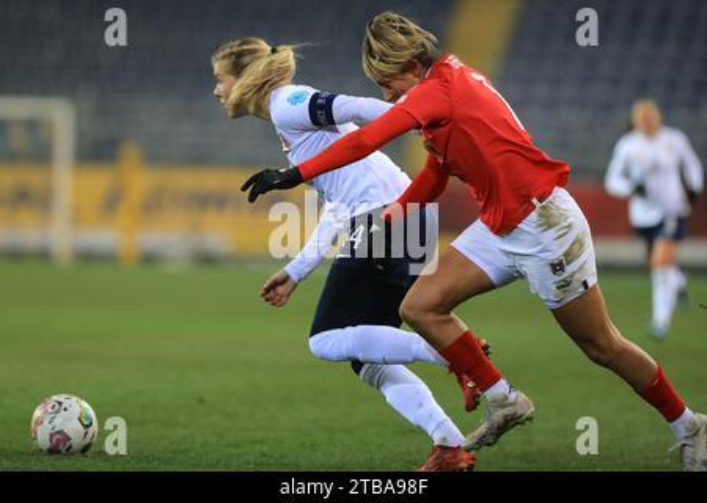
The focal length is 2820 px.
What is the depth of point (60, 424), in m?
13.484
